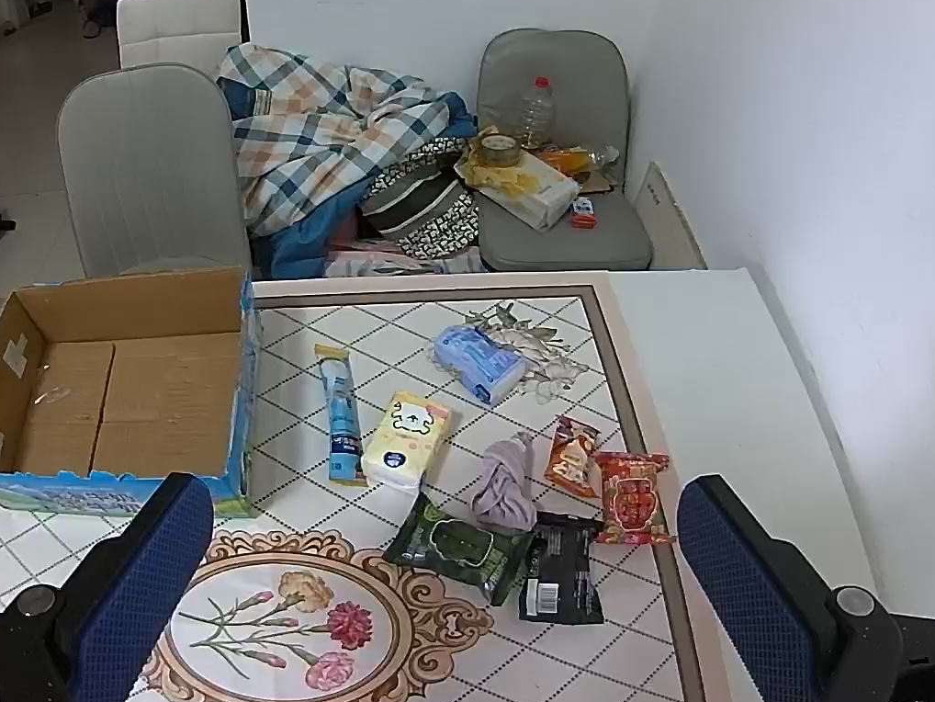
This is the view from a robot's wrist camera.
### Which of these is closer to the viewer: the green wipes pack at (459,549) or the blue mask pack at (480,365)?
the green wipes pack

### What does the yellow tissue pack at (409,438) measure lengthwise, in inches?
about 3.9 in

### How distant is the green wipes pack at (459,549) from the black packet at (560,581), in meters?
about 0.106 m

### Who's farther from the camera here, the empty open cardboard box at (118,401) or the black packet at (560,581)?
the empty open cardboard box

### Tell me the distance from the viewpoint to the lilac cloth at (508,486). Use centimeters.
about 53.4 cm

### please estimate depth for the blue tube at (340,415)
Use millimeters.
about 594 mm

